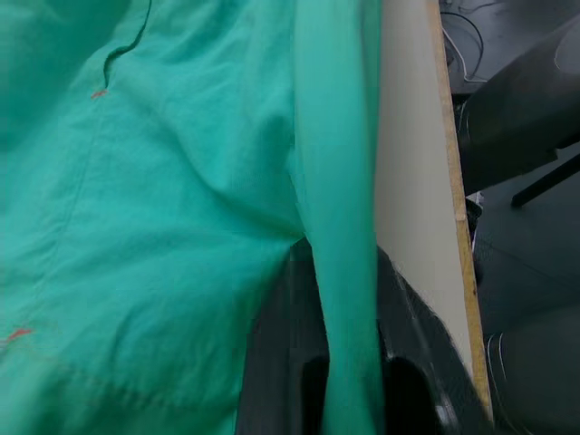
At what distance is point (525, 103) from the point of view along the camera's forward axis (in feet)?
0.915

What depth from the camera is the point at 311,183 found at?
0.221 feet

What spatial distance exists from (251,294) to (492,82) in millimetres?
333

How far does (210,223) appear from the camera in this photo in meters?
0.090

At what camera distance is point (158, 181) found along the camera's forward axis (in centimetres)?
9.7

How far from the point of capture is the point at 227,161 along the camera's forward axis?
0.090 m

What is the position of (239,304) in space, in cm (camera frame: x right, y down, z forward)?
(-1.1, 1.9, 7.9)

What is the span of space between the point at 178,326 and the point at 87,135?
71 mm

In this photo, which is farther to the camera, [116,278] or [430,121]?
[430,121]

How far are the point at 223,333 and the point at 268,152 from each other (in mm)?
44

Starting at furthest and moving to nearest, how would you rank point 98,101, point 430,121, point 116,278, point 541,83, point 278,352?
point 541,83
point 430,121
point 98,101
point 116,278
point 278,352

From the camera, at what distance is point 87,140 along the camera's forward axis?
0.352 feet

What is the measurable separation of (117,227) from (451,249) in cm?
11.1

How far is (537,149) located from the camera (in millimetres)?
294

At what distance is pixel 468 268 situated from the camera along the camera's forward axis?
0.418 feet

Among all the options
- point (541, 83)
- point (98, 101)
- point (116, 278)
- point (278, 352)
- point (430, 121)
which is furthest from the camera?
point (541, 83)

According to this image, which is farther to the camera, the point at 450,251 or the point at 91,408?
the point at 450,251

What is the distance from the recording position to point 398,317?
6.2 centimetres

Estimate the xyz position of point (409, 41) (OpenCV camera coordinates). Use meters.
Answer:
(0.064, -0.094, 0.188)

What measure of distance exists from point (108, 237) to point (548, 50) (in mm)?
328

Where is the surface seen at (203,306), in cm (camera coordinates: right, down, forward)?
(-1.9, 2.0, 7.7)

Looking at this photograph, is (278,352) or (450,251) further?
(450,251)

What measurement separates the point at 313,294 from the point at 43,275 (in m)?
0.067
